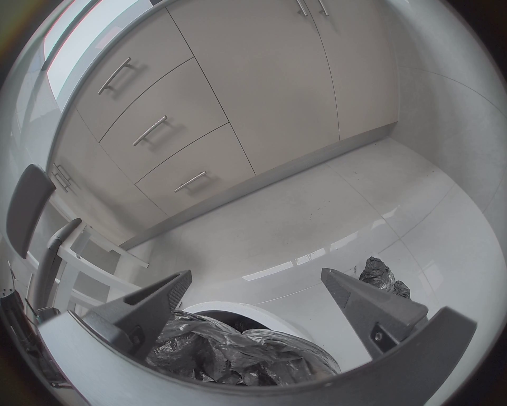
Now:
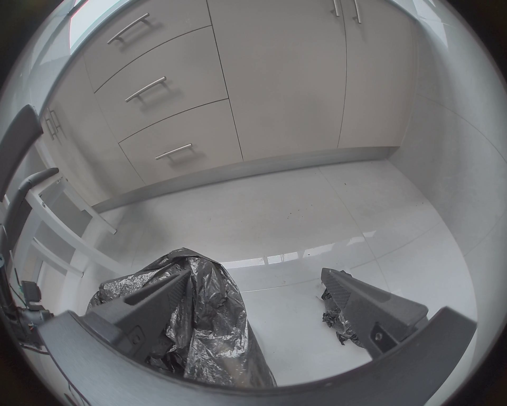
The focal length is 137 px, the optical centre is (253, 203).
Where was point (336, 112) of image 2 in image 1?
[329, 108]
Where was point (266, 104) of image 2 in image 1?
[264, 118]
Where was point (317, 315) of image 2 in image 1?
hidden
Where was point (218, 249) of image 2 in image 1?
[251, 262]
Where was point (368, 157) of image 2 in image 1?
[370, 139]
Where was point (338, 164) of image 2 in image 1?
[344, 154]
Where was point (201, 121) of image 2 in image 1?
[209, 149]
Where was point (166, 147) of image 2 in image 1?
[182, 179]
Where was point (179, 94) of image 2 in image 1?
[182, 129]
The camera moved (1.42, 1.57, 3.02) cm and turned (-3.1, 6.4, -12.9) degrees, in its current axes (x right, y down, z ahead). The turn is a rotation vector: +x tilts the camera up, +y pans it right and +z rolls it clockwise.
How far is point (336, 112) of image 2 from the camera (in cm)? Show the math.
Match in image 1: (329, 108)
Lens distortion: too large to triangulate
Estimated depth: about 36.8 cm
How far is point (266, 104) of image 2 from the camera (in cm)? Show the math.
Match in image 1: (264, 118)
Lens distortion: too large to triangulate
Estimated depth: about 35.2 cm
